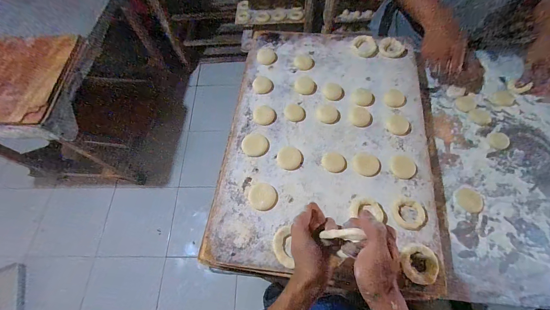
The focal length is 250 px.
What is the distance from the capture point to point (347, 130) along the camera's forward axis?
0.547 meters

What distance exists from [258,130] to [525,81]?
0.709m

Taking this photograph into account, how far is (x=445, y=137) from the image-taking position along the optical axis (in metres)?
0.592

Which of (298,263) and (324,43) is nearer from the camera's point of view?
(298,263)

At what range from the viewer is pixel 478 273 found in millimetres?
458

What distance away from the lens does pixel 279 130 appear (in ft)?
1.811

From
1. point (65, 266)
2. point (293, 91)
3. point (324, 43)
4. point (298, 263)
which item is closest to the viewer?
point (298, 263)

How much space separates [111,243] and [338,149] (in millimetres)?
1536

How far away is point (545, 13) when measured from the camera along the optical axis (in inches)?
23.55

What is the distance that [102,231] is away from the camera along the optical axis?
1454mm

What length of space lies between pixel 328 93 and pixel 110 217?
5.013 feet

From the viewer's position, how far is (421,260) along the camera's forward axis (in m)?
0.418

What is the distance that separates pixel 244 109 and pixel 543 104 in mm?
754

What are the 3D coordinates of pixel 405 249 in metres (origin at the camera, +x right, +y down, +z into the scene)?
(0.228, 0.166, 0.430)

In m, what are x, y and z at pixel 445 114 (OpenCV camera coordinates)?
(0.430, -0.101, 0.619)

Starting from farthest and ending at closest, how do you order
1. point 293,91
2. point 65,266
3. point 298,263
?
point 65,266 → point 293,91 → point 298,263

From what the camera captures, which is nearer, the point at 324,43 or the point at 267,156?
the point at 267,156

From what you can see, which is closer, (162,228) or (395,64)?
(395,64)

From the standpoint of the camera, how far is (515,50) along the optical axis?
649 millimetres

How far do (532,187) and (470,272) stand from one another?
0.830 feet

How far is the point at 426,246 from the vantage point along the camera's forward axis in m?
0.432

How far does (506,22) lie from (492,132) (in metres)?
0.309

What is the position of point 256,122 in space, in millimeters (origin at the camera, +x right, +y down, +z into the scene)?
(-42, -74, 565)
